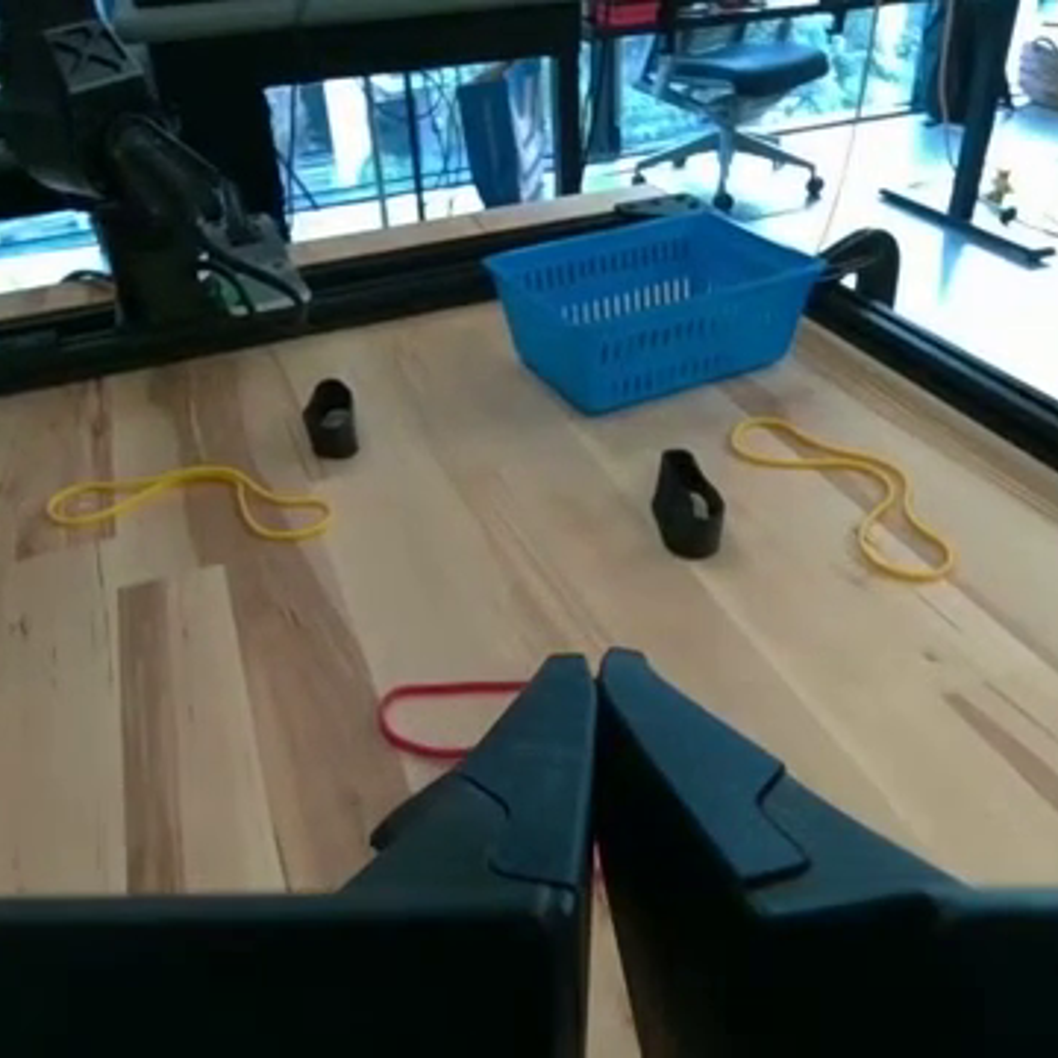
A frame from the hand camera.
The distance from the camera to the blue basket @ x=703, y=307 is 48 centimetres.
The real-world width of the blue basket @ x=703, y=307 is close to 16 centimetres.
